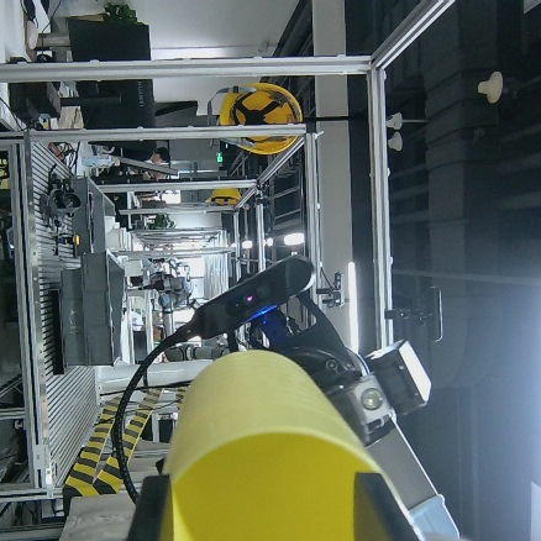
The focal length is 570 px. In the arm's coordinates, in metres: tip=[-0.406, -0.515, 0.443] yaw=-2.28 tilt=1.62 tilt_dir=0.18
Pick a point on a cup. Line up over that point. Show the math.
Cup: at (266, 481)
Going straight down, the gripper lands: left of the picture
Error right in the picture ≈ -0.016 m, after correcting for the viewing angle (in raw pixels, the point is right of the landing spot)
Error up in the picture ≈ 0.019 m
Picture right, in the arm's axes = (cos(yaw), sin(yaw)) = (cos(-2.28), sin(-2.28)) = (-0.651, -0.759)
Picture up, in the arm's axes = (-sin(yaw), cos(yaw)) = (0.759, -0.651)
Move = error right × picture right + error up × picture up = -0.016 × (-0.651, -0.759) + 0.019 × (0.759, -0.651) = (0.025, 0.000) m
New position = tip + move = (-0.406, -0.515) + (0.025, 0.000) = (-0.381, -0.515) m
Length of the move = √(0.025² + 0.000²) = 0.025 m
Already lined up (within 0.02 m)? 0.025 ≥ 0.02, so no
